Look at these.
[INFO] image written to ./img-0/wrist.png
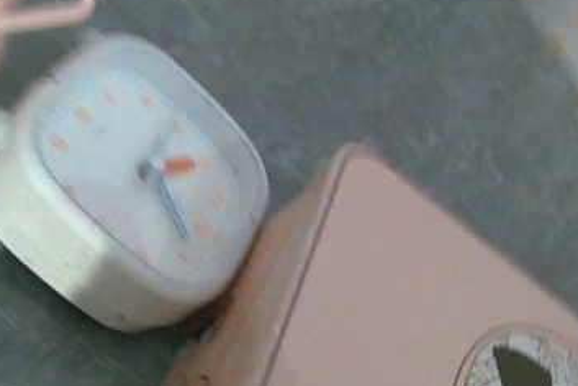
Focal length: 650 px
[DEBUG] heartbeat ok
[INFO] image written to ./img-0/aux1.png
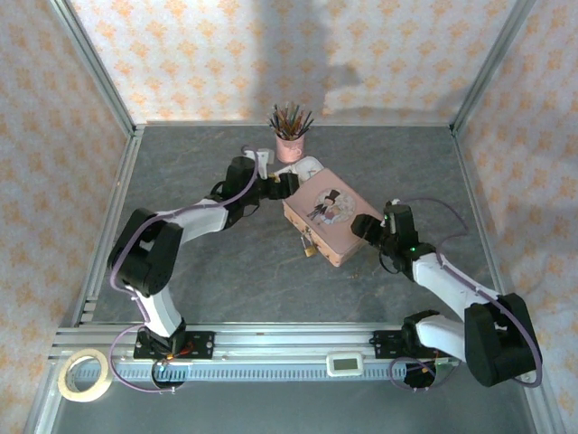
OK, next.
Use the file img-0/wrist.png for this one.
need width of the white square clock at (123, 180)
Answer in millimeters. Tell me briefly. The white square clock at (123, 180) measures 90mm across.
